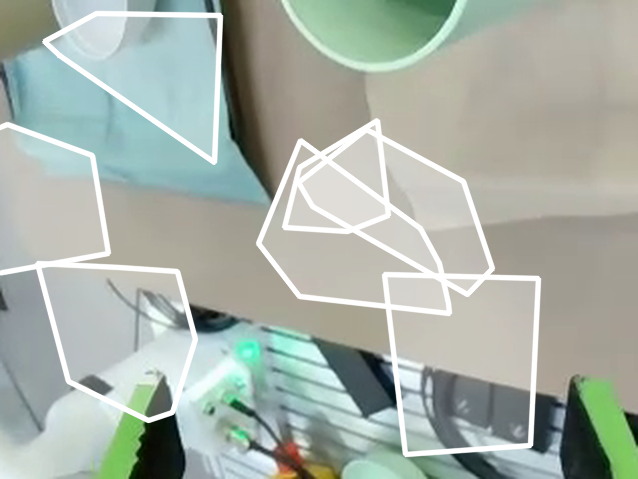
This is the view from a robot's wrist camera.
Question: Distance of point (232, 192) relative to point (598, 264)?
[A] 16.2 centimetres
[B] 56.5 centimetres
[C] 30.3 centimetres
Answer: C

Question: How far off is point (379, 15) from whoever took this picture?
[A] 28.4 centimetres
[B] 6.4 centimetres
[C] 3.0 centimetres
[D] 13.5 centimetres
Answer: A

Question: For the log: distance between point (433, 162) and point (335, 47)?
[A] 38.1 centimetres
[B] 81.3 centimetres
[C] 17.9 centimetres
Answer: C

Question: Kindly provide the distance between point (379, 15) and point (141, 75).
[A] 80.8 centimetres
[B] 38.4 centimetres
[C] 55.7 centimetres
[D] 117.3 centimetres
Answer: B

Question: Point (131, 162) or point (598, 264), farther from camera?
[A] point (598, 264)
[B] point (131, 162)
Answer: B

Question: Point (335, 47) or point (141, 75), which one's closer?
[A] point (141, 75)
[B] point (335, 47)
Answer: B

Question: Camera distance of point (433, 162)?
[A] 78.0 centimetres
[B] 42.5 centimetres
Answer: B

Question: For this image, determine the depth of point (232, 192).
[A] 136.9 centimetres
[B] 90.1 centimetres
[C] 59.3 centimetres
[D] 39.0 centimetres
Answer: C

